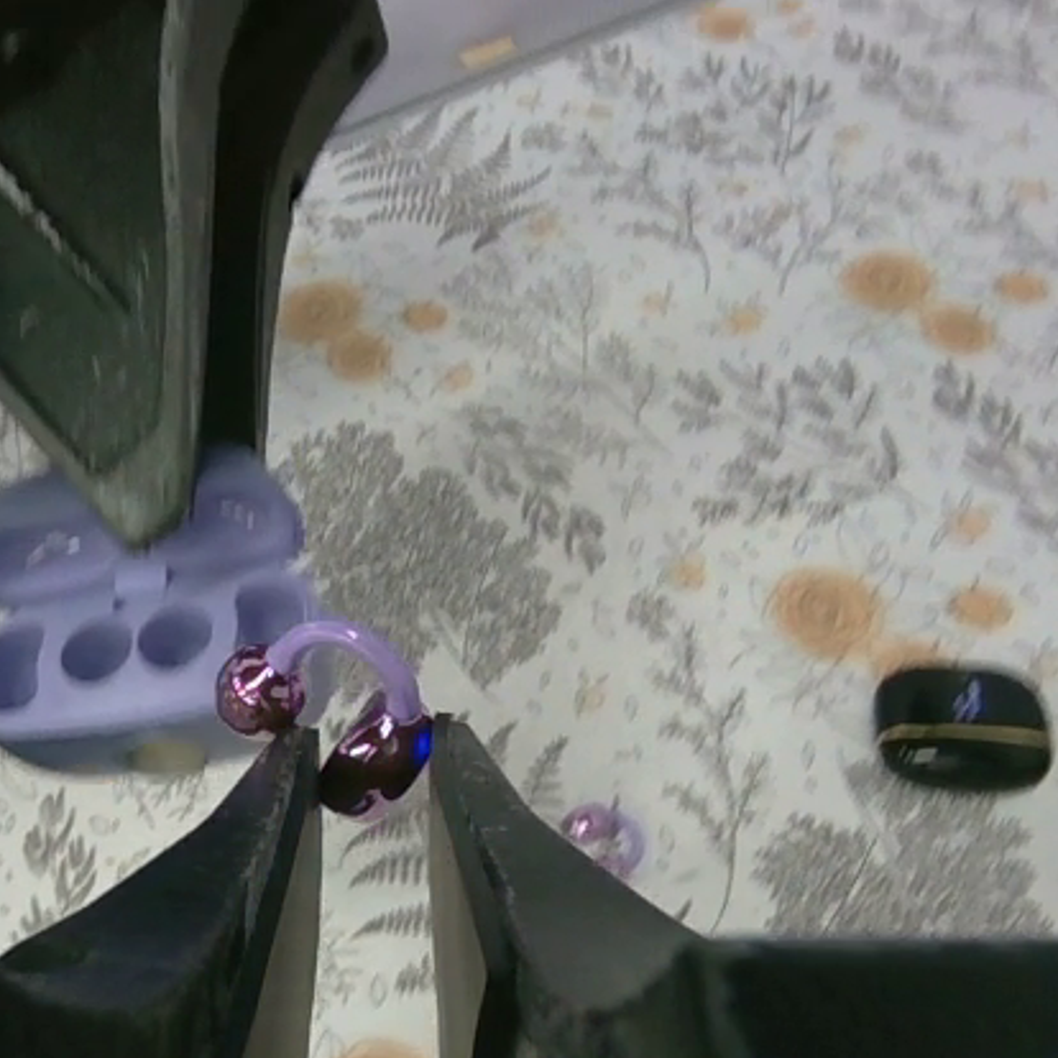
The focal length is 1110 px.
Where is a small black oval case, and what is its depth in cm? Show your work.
Position in the image: (959, 716)
Edge pixels: (963, 668), (963, 788)
Apparent span = 788 − 668 = 120 px
Actual span ≈ 4.0 cm
Distance = focal length × actual span / apparent span = 1110 × 4.0 / 120 = 37.0 cm
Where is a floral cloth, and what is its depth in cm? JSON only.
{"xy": [867, 330], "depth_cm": 48.2}
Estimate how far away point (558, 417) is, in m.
0.48
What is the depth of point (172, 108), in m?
0.17
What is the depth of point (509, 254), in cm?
54.7
